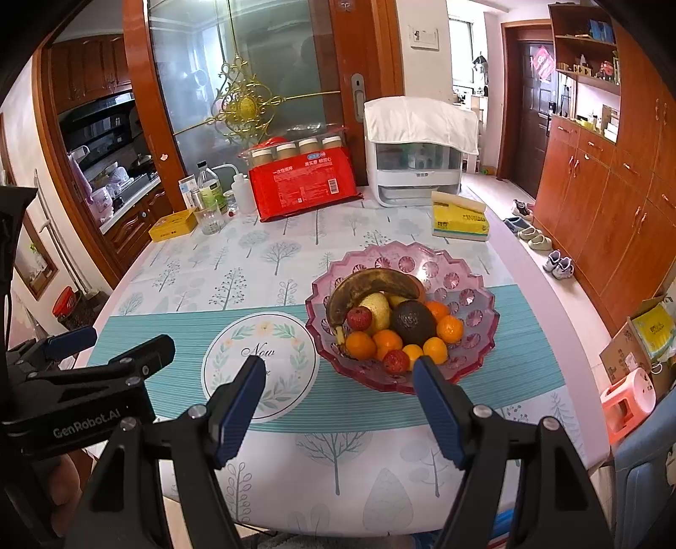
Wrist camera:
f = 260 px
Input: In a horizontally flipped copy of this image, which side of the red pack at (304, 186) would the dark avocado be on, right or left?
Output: left
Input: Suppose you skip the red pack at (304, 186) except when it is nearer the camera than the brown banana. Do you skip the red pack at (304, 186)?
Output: yes
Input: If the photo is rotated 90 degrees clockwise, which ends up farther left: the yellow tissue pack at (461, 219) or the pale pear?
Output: the pale pear
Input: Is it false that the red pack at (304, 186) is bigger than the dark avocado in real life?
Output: no
